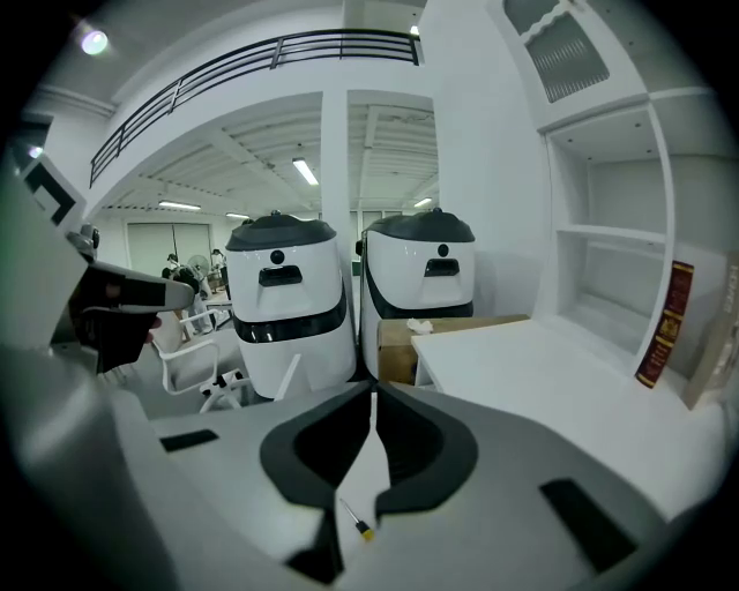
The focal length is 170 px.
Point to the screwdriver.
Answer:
(359, 523)

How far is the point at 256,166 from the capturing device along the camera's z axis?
239.5 cm

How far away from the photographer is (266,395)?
0.756 metres

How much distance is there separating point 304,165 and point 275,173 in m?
1.114

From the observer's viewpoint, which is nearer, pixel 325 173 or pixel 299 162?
pixel 325 173

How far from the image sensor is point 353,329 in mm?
1016

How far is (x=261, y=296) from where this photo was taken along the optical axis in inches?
25.38

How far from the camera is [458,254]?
0.724 metres

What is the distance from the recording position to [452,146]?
102.5cm

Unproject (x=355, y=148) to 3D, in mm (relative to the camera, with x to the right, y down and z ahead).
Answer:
(-289, -2419, 2402)

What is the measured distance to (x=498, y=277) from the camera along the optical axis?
81.3cm

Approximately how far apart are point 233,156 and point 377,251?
307.9 centimetres

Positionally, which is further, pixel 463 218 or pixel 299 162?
pixel 299 162

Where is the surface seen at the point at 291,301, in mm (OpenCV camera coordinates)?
(-337, 33, 691)

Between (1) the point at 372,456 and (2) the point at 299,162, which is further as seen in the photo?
(2) the point at 299,162

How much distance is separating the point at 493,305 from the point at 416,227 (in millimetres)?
623

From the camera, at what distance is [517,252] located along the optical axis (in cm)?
66.6

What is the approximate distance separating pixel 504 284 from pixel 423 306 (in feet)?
1.527
